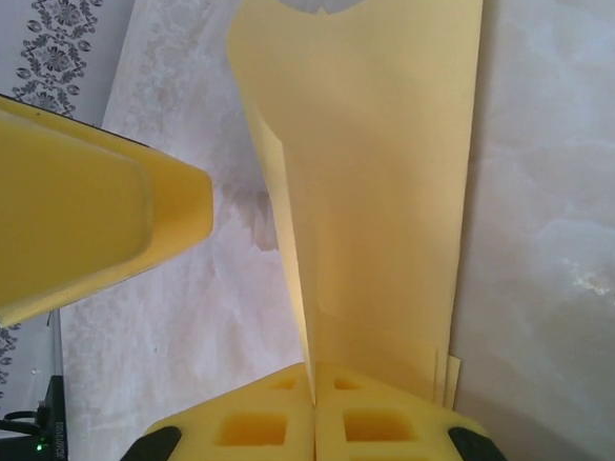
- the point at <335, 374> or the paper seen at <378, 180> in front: point at <335, 374>
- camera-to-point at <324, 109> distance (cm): 12.7
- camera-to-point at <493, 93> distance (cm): 8.8
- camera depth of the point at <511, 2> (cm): 8.9
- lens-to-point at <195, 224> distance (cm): 8.4
